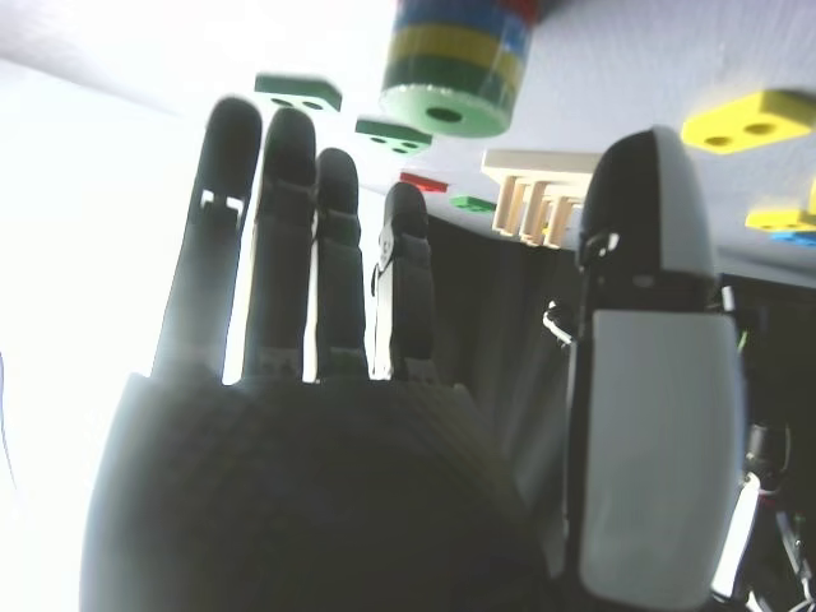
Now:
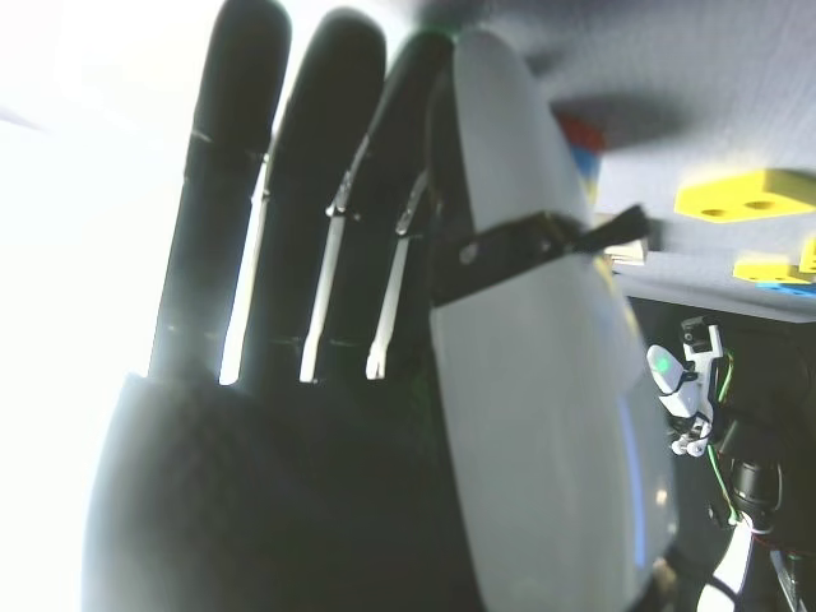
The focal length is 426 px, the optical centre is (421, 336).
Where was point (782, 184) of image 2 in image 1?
[778, 103]
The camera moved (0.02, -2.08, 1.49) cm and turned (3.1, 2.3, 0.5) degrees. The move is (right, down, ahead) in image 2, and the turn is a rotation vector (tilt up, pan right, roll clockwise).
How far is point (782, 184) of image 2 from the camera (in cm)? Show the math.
In image 1: (778, 103)
Lens distortion: too large to triangulate
Estimated depth ≈ 11.5 cm
